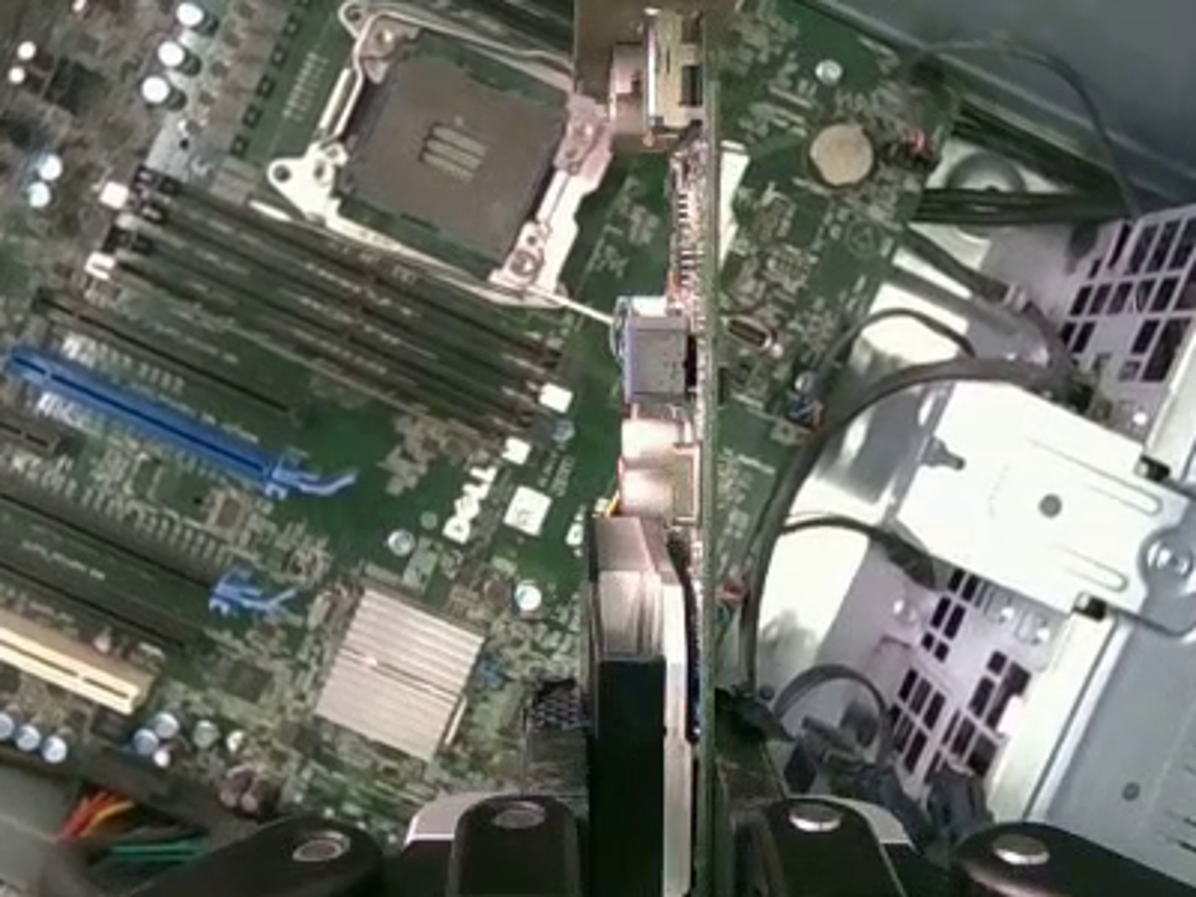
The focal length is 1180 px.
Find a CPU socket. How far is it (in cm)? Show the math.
Pixel: (455, 159)
Edge pixels: (326, 104), (581, 197)
Size in the image = sqrt((581 - 326)^2 + (197 - 104)^2) = 271 px
Actual size ≈ 8.6 cm
Distance = focal length * actual size / size in the image = 1180 * 8.6 / 271 = 37.4 cm
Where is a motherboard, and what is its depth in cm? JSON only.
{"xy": [216, 476], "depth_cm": 37.7}
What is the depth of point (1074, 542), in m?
0.304
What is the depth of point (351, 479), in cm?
36.7
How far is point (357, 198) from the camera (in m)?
0.374
